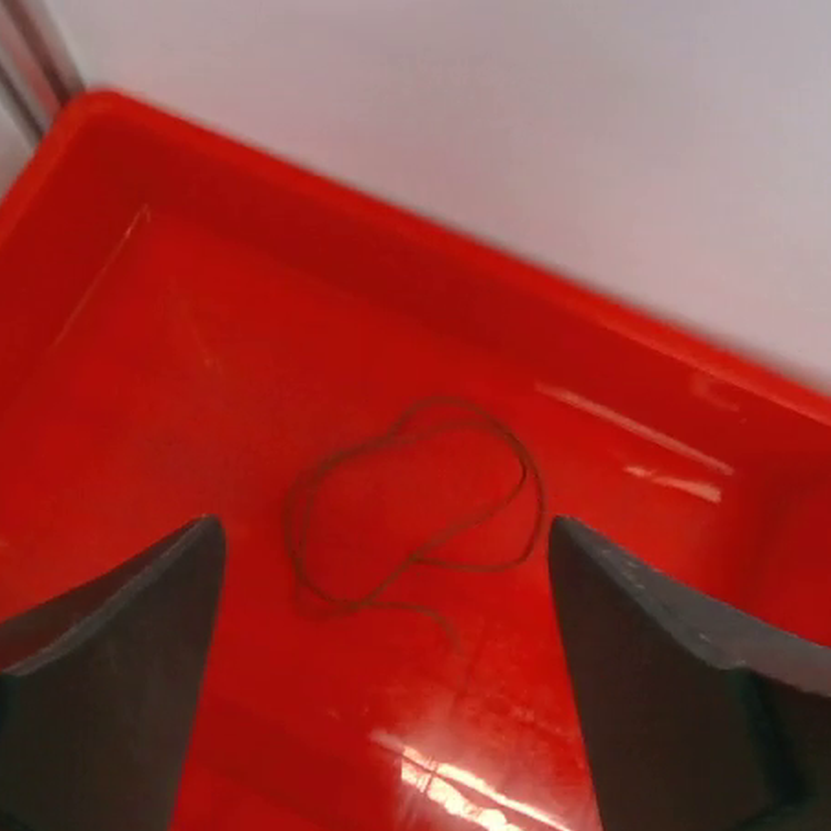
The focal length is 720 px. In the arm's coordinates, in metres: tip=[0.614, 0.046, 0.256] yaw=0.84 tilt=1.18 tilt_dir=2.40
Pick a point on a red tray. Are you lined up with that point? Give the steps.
Red tray: pixel (180, 316)
Spot straight below the gripper: (349, 629)
Gap right in the image: about -0.100 m
Gap up in the image: about 0.179 m
Image right, in the arm's axes = (cos(yaw), sin(yaw)) = (cos(0.84), sin(0.84)) = (0.667, 0.745)
Image up, in the arm's axes = (-sin(yaw), cos(yaw)) = (-0.745, 0.667)
Move = gap right * image right + gap up * image up = -0.100 * (0.667, 0.745) + 0.179 * (-0.745, 0.667) = (-0.200, 0.045) m
Target = tip + move = (0.614, 0.046) + (-0.200, 0.045) = (0.414, 0.091) m
Distance to move = sqrt((-0.200)^2 + 0.045^2) = 0.205 m
Lined up (within 0.02 m)? 0.205 >= 0.02, so no
